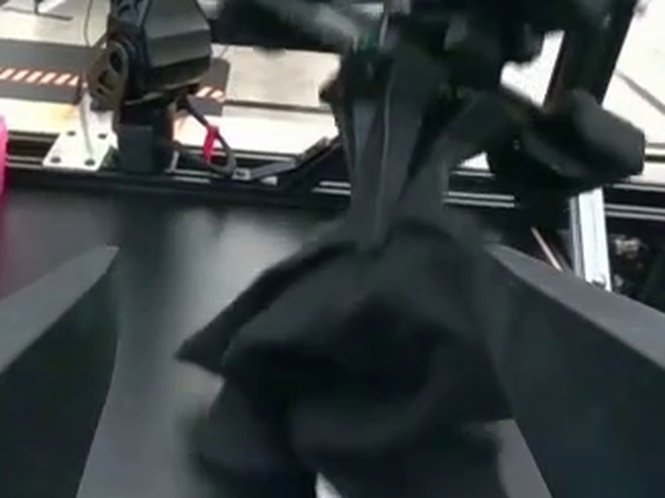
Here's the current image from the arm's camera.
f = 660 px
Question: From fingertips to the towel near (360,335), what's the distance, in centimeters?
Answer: 17.4 centimeters

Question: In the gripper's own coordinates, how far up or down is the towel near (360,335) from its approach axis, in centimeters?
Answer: 10.6 centimeters down

